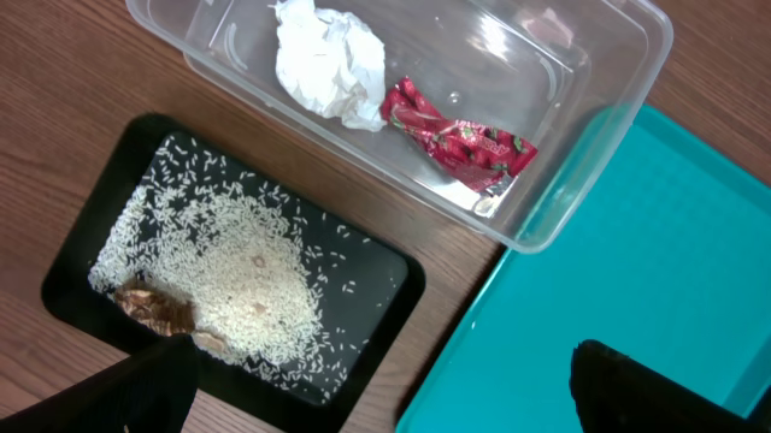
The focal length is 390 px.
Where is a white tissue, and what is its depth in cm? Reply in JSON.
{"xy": [330, 59], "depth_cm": 30.5}
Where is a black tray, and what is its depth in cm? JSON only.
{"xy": [370, 312], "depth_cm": 36.5}
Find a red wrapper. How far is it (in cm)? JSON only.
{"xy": [480, 154], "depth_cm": 30.8}
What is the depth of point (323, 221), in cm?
35.4
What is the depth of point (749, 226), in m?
0.381
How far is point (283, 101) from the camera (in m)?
0.341
